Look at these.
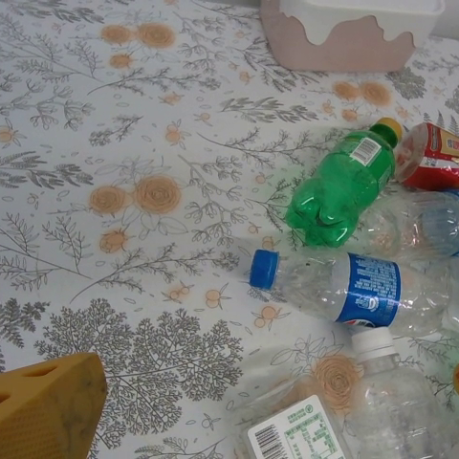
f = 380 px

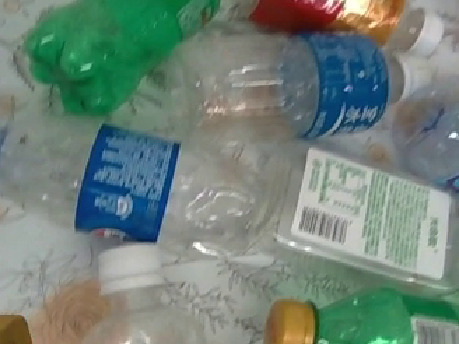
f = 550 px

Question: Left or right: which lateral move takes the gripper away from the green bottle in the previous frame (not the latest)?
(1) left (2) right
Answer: 1

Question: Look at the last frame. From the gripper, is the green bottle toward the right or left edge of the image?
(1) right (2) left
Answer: 2

